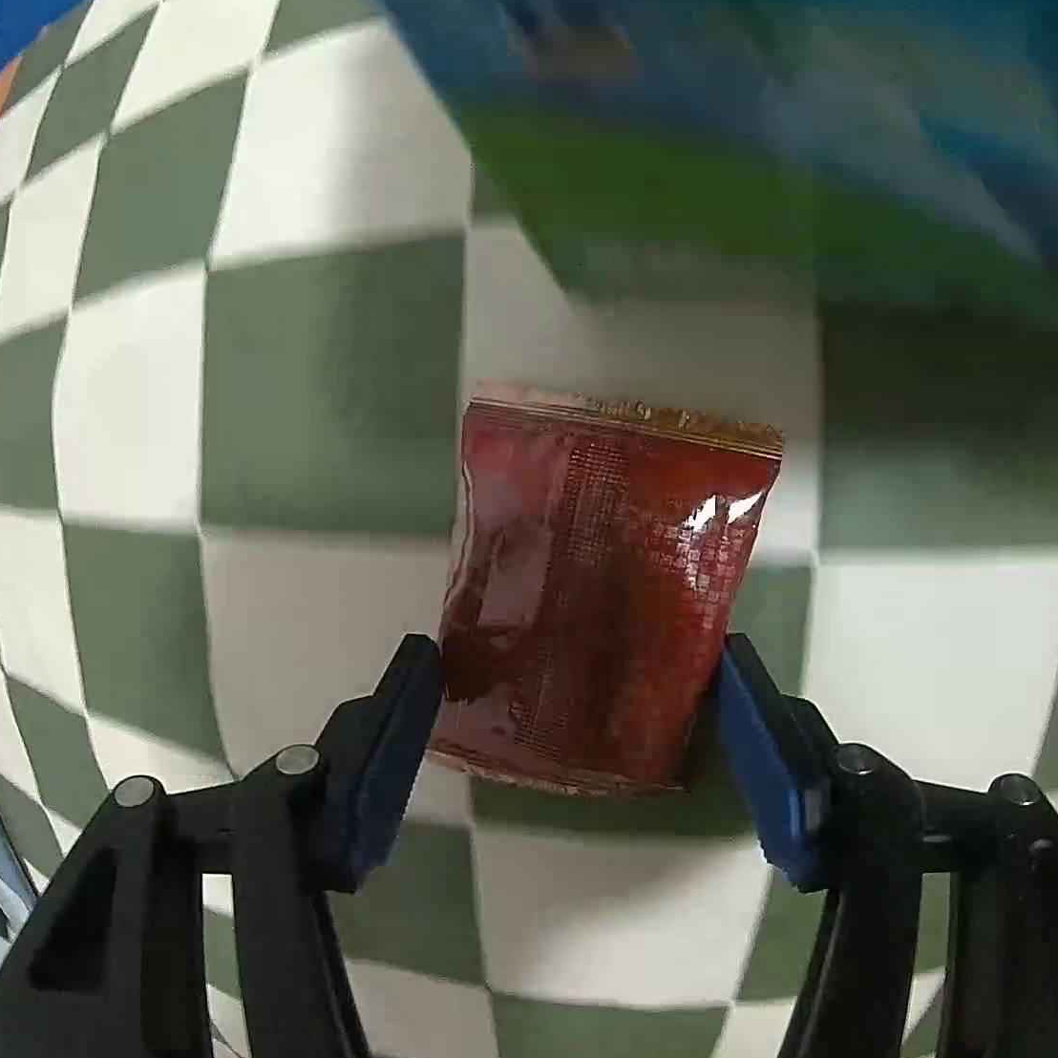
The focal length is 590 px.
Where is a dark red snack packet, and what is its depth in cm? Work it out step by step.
Location: (606, 597)
Edges: (449, 580), (730, 613)
Size in pixels = sqrt((730 - 449)^2 + (613 - 580)^2) = 283 px
True size: about 5.3 cm
Depth = focal length * true size / size in pixels = 590 * 5.3 / 283 = 11.0 cm
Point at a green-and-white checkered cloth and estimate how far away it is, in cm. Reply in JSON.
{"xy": [119, 377], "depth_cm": 14.4}
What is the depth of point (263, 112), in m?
0.137
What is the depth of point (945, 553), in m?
0.118
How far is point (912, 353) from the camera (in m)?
0.118
